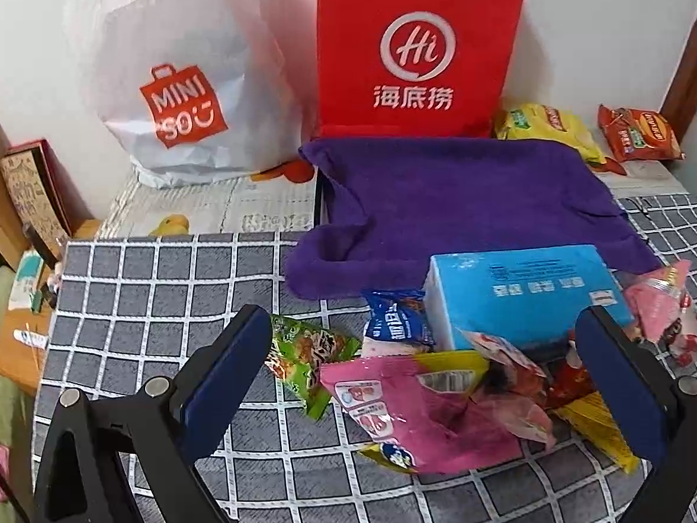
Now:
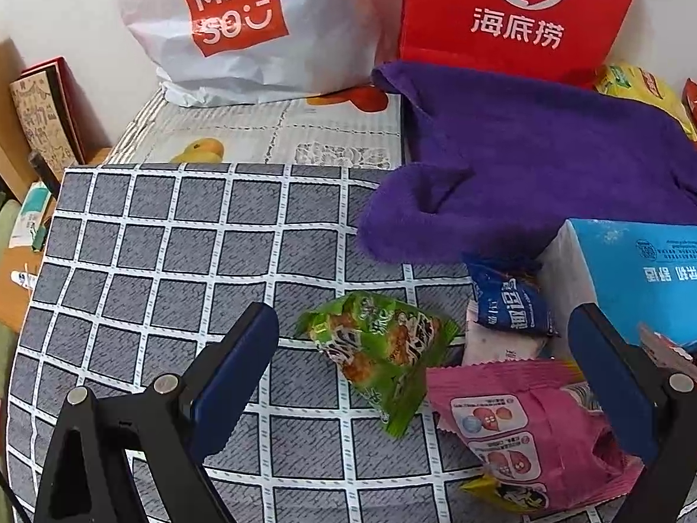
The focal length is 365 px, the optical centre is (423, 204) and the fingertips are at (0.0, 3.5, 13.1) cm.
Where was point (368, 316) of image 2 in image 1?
[281, 330]
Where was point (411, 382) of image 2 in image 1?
[319, 378]
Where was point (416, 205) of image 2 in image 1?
[323, 257]
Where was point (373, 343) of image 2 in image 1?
[287, 349]
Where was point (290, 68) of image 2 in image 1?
[234, 154]
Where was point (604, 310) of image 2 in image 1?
[455, 323]
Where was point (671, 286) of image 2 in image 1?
[521, 299]
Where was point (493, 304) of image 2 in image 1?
[379, 322]
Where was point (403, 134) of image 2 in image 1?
[319, 200]
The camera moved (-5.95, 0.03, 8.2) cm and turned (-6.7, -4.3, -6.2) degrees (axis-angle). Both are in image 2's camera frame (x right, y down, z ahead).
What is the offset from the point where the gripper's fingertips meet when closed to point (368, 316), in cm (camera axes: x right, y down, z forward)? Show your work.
Match in image 1: (281, 330)
Lens distortion: too large to triangulate
Depth ~ 15.0 cm
Right of the camera ~ -2.3 cm
Down from the camera ~ 4.8 cm
Offset = (right, down, depth) - fingertips = (-2.3, 4.8, 15.0) - (0.0, 3.5, 13.1) = (-2.3, 1.3, 1.9) cm
Between the fingers? no
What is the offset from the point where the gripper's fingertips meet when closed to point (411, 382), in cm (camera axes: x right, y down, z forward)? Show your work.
Match in image 1: (319, 378)
Lens distortion: too large to triangulate
Depth ~ 15.9 cm
Right of the camera ~ -0.5 cm
Down from the camera ~ 8.5 cm
Offset = (right, down, depth) - fingertips = (-0.5, 8.5, 15.9) - (0.0, 3.5, 13.1) = (-0.5, 5.0, 2.8) cm
Between the fingers? no
